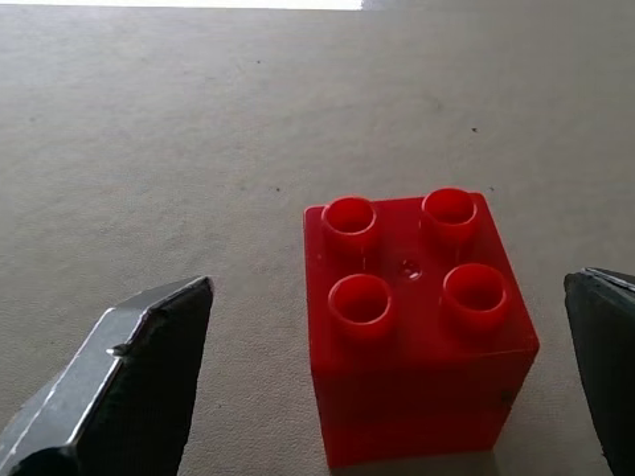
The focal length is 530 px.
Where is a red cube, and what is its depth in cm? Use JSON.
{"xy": [425, 341], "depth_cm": 7.6}
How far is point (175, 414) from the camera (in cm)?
8.1
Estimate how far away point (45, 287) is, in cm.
12.5
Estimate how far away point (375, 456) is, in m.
0.10
